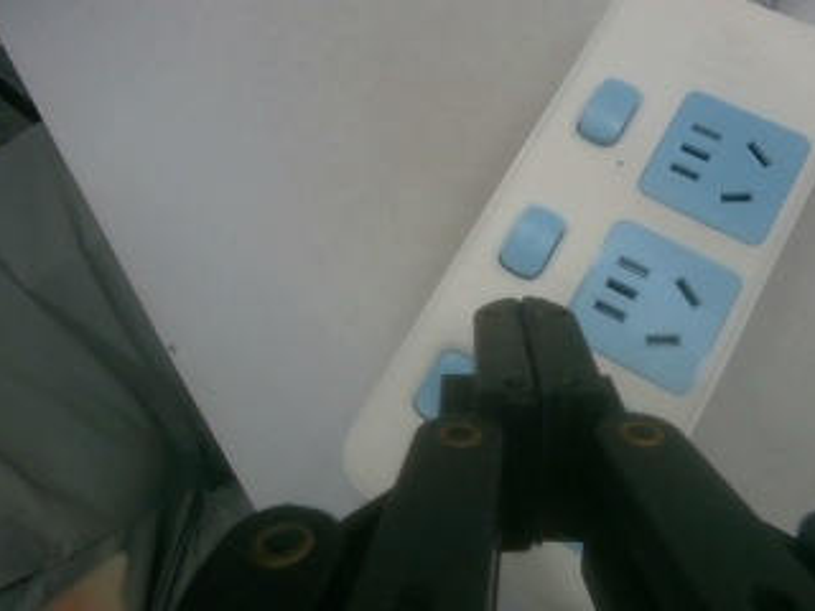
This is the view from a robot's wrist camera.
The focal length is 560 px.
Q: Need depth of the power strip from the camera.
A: approx. 13.9cm
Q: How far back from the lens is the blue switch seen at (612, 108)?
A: approx. 14.5cm
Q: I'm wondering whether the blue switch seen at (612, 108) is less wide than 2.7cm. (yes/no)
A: yes
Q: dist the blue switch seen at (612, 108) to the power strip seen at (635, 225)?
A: approx. 3.2cm
